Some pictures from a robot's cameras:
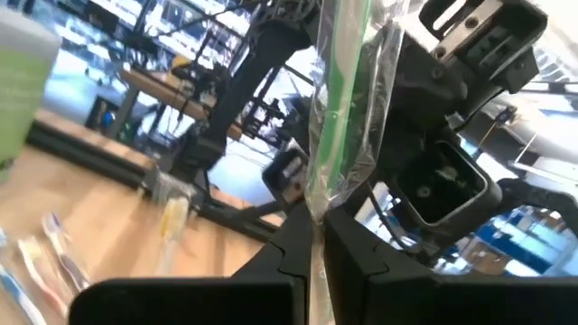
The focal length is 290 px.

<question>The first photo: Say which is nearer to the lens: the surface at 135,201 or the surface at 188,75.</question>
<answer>The surface at 135,201.</answer>
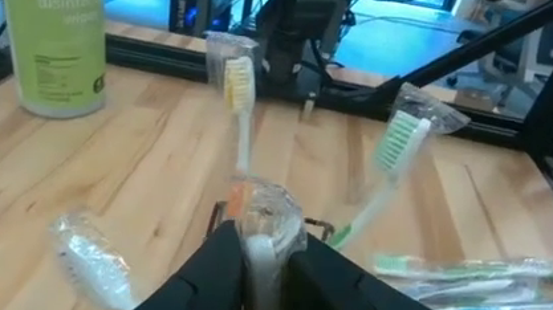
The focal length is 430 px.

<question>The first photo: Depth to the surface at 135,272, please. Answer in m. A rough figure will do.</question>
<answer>0.4 meters.</answer>
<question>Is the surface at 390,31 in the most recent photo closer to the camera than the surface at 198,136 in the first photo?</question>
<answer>Nope.</answer>
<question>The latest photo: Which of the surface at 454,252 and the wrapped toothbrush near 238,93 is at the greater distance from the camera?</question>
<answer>The surface at 454,252.</answer>
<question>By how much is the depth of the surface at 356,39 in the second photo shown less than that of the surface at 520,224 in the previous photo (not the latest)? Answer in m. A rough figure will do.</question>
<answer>1.1 meters.</answer>
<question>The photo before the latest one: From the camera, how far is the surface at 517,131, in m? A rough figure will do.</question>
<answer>4.3 meters.</answer>
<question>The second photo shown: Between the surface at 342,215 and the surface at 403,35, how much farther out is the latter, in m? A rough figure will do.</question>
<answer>3.2 meters.</answer>
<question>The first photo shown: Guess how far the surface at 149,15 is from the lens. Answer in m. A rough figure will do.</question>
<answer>3.4 meters.</answer>
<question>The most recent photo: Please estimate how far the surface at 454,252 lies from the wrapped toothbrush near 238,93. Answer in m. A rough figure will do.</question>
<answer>0.3 meters.</answer>
